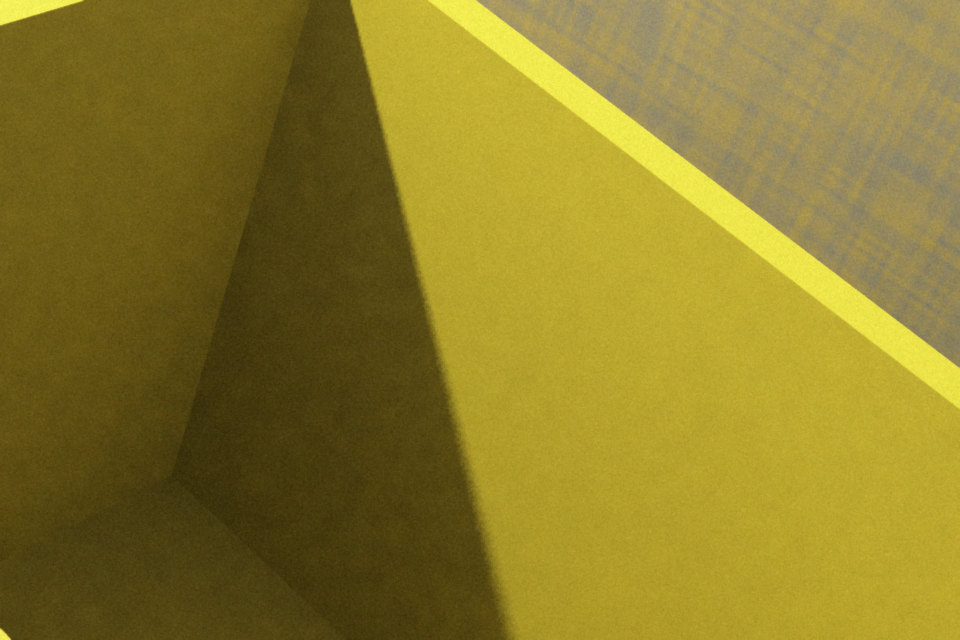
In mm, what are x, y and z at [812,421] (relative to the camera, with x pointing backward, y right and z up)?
(-439, 64, -20)

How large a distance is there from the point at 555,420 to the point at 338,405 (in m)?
0.067

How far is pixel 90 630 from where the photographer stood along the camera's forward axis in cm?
53.6

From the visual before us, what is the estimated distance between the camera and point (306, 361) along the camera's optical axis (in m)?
0.532

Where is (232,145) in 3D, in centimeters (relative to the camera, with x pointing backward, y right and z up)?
(-50.5, -5.5, 3.9)

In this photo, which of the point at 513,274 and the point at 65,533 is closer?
the point at 513,274

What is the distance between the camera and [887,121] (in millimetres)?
906

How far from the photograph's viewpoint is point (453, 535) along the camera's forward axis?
51.9 cm

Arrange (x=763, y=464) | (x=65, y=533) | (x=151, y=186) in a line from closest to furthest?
(x=763, y=464), (x=151, y=186), (x=65, y=533)

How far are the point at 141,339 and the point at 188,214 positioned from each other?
37 millimetres

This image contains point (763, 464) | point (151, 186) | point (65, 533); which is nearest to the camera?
point (763, 464)

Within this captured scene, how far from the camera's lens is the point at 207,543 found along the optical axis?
1.863 ft

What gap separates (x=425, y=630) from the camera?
1.759 feet

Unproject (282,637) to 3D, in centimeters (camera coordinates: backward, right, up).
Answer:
(-55.2, -4.8, -7.7)

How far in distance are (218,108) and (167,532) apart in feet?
0.414

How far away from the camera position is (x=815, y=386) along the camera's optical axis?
1.430 feet

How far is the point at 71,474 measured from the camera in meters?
0.543

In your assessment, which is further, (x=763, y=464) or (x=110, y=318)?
(x=110, y=318)

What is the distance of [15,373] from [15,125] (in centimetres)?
7.5

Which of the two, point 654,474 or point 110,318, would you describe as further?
point 110,318

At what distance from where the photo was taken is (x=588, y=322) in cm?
46.9

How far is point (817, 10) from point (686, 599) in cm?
47.2

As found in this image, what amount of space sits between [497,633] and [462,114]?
12.4 centimetres
